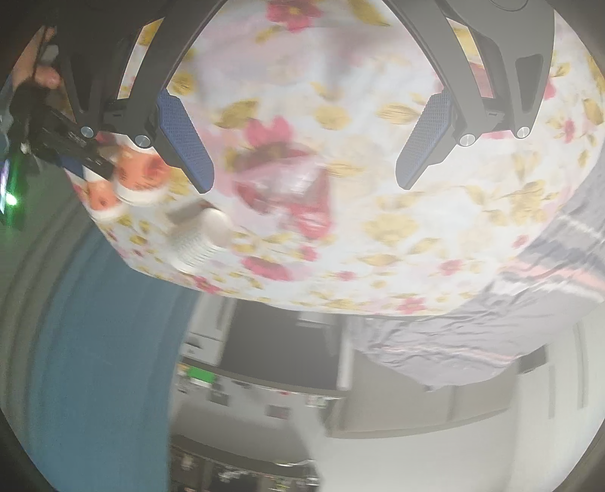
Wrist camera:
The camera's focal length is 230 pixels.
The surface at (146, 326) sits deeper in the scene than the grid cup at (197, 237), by 20.3 in.
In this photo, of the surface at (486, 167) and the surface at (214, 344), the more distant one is the surface at (214, 344).
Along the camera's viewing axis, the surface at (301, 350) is 56.4 in out.
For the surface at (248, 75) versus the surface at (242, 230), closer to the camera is the surface at (248, 75).
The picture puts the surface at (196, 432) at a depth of 46.5 in.
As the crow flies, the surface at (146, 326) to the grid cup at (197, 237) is 32.1 in.
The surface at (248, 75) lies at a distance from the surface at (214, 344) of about 49.7 in.
